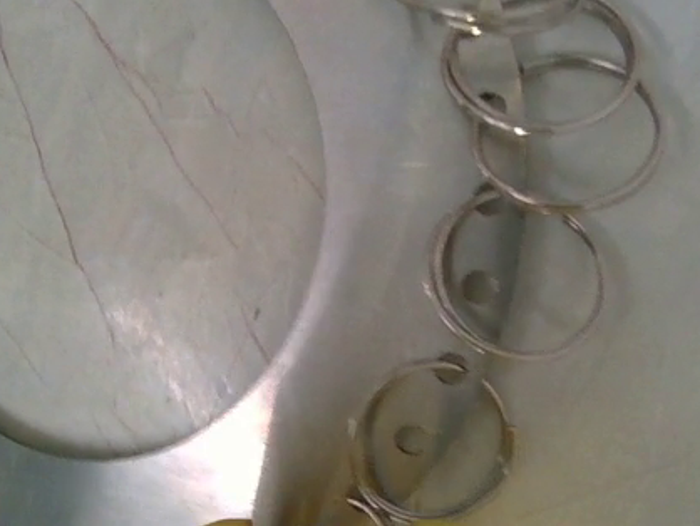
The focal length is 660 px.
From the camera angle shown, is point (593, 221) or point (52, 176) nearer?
point (593, 221)

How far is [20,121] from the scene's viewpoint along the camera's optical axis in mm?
109

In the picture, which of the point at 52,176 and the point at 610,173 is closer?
the point at 610,173

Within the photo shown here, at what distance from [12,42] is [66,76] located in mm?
12

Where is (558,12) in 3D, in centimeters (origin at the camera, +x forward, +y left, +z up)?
(8.8, -2.7, 3.2)

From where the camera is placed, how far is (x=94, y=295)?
4.21 inches

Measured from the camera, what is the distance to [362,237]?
0.312 feet

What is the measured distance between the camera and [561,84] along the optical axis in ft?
0.288

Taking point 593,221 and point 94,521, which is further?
point 94,521

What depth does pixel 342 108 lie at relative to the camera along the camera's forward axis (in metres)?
0.095

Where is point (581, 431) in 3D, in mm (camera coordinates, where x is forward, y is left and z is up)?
(88, -31, -23)

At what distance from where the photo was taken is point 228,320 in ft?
0.331

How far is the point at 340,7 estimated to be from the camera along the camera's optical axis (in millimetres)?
95

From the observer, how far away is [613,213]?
3.42 inches

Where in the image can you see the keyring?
[437, 439]

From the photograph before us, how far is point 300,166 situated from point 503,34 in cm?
3.3

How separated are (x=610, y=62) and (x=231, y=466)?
0.258 feet
